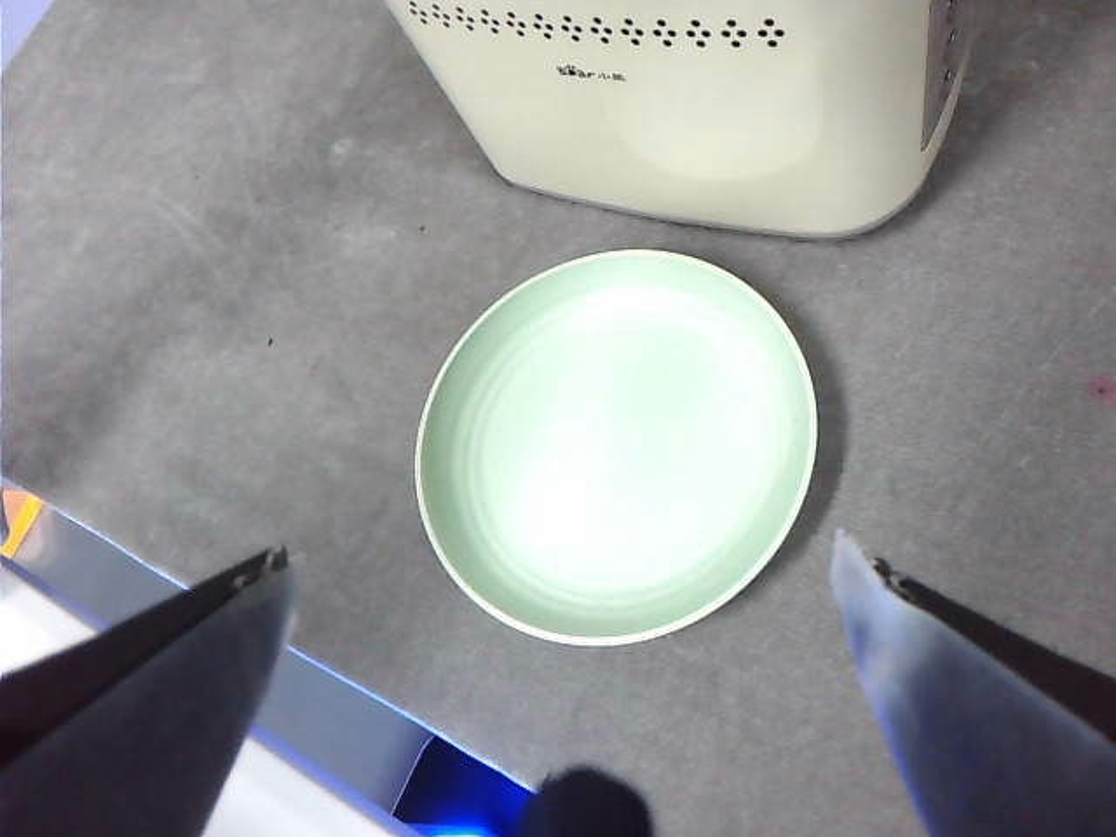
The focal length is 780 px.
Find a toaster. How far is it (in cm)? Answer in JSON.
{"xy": [698, 105], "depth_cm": 32.3}
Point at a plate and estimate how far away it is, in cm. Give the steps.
Location: (611, 438)
Endpoints: (415, 449), (816, 449)
Apparent size = 816 − 415 = 401 px
Actual size ≈ 19.8 cm
Distance from the camera = focal length × actual size ÷ apparent size = 780 × 19.8 ÷ 401 = 38.5 cm
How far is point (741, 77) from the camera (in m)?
0.300
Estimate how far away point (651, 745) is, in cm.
34.4
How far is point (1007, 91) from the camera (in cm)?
39.9
